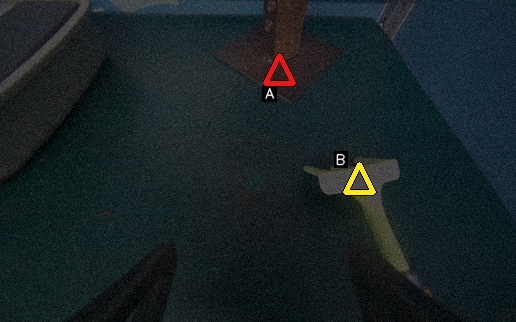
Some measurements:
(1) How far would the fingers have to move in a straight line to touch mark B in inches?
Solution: I estimate 4.2 inches.
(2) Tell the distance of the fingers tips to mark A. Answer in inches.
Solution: It measures 9.5 inches.
